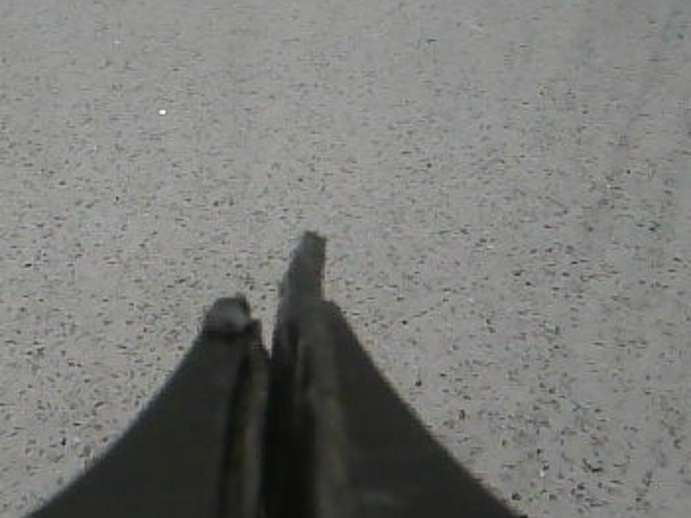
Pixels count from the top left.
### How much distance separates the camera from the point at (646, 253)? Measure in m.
0.425 m

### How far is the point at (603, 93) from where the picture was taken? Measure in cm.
54.5 cm

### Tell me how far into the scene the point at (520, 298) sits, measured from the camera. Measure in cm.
40.0 cm

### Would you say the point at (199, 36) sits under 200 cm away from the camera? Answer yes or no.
yes

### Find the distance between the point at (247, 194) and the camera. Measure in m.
0.459 m

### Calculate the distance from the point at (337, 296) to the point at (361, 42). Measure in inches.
10.0 in

